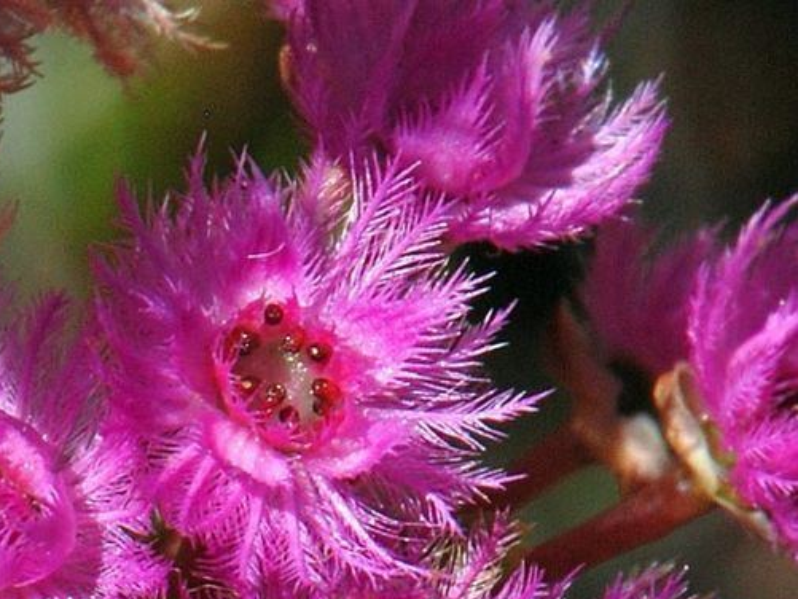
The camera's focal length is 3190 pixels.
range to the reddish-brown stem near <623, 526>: 4.4 in
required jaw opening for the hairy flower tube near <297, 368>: 0.5 in
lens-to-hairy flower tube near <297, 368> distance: 3.9 in
